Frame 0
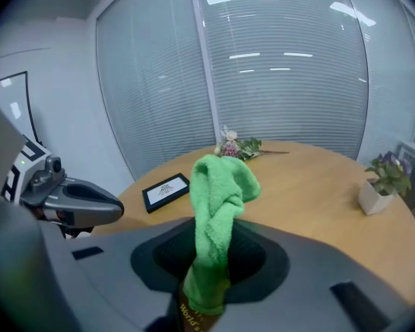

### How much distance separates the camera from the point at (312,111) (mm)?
roughly 480 millimeters

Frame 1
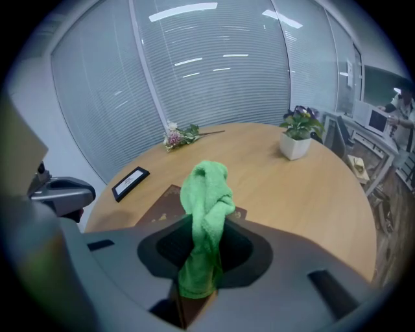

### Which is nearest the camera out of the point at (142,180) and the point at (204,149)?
the point at (142,180)

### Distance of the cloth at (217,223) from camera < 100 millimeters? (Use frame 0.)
yes

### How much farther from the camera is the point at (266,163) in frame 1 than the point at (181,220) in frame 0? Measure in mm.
156 millimeters

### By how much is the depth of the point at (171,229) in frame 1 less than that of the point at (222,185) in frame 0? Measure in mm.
28 millimeters

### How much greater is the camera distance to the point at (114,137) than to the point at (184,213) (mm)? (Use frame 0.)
roughly 762 millimeters

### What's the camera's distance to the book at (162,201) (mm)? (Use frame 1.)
roughly 164 millimeters

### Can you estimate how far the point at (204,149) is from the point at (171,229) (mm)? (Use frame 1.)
roughly 351 millimeters

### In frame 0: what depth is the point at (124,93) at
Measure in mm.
roughly 753 millimeters

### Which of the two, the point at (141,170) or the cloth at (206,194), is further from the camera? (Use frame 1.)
the point at (141,170)

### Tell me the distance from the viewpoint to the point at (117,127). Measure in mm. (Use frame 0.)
roughly 961 millimeters

